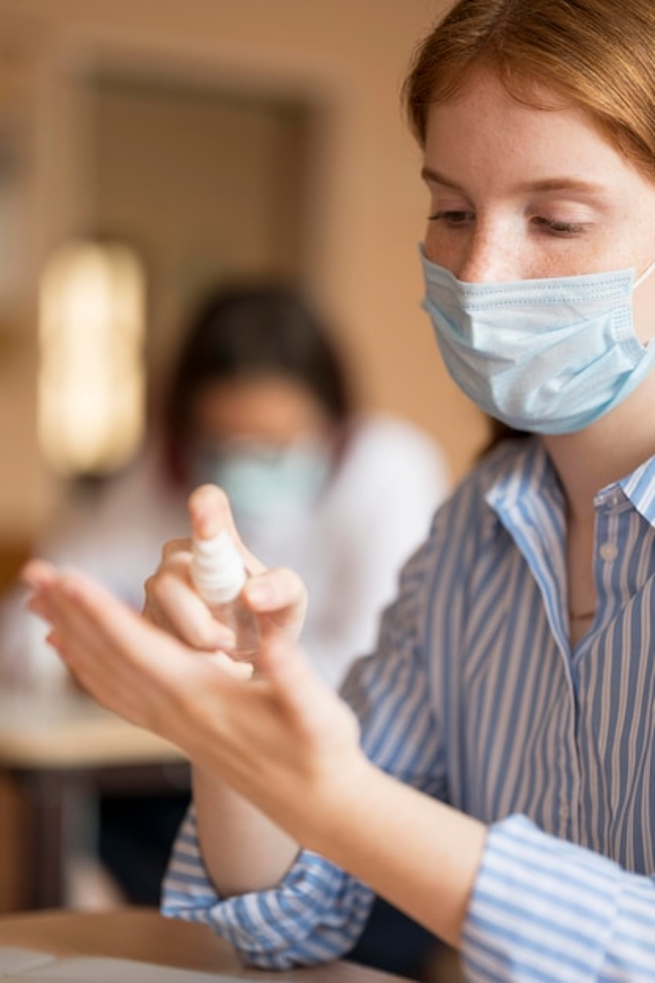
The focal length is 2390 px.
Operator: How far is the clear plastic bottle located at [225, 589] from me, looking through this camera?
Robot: The camera is 108.0 cm from the clear plastic bottle located at [225, 589].
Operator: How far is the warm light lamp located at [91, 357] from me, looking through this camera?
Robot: The camera is 450.9 cm from the warm light lamp located at [91, 357].
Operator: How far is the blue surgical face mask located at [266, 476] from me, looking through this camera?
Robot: The camera is 254.3 cm from the blue surgical face mask located at [266, 476].
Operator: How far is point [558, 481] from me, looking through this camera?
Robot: The camera is 136.6 cm from point [558, 481].
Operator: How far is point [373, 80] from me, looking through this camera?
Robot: The camera is 447.1 cm from point [373, 80].
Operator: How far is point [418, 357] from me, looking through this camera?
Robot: The camera is 452.4 cm from point [418, 357].
